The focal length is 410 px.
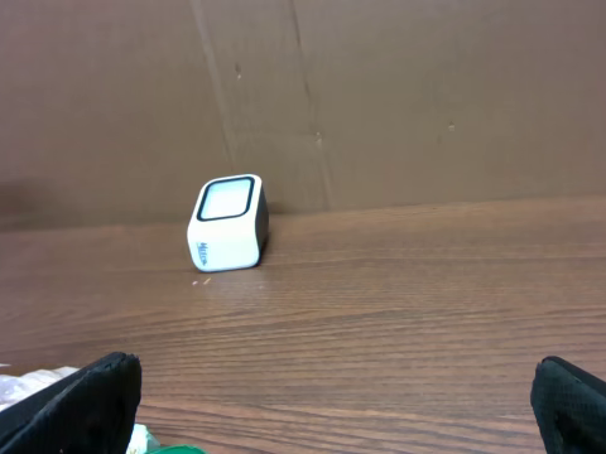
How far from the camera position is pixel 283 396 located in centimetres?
33.4

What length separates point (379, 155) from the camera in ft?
1.973

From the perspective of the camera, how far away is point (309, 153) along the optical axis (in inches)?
24.80

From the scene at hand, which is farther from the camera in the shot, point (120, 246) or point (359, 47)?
point (120, 246)

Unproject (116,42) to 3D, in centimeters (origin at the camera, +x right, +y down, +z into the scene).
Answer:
(-28.1, -28.1, 64.4)

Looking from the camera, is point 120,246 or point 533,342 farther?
point 120,246

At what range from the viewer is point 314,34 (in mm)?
552

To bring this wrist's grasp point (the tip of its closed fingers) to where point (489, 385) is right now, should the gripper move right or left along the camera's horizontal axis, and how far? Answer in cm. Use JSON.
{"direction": "right", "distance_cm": 13.4}

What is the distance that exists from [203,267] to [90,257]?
0.793 feet

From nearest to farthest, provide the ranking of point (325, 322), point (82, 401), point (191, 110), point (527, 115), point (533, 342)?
1. point (82, 401)
2. point (533, 342)
3. point (325, 322)
4. point (527, 115)
5. point (191, 110)

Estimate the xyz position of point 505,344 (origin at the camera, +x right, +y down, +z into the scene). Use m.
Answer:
(0.172, 0.100, 0.332)

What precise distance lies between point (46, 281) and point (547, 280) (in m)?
0.660

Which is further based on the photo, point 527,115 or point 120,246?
point 120,246

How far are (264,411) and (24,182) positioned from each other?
761 mm

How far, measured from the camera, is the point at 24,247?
2.534 ft

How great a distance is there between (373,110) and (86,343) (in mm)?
456

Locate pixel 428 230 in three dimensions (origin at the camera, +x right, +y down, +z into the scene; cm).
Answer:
(17.0, 0.4, 53.9)

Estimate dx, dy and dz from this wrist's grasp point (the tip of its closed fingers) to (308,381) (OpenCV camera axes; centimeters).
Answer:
(-0.3, 9.5, 24.9)

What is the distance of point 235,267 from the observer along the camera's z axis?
544 millimetres

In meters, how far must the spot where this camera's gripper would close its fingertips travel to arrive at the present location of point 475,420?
0.236

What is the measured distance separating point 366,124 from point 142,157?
39.3 cm

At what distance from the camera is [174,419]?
0.337 meters

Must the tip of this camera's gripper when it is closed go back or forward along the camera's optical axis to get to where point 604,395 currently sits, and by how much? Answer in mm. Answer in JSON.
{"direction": "back", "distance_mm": 28}

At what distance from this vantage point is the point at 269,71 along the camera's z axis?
59.2 cm

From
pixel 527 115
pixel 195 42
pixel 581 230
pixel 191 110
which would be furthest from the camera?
pixel 191 110

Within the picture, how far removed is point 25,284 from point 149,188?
0.236 meters

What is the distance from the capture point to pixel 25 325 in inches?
20.36
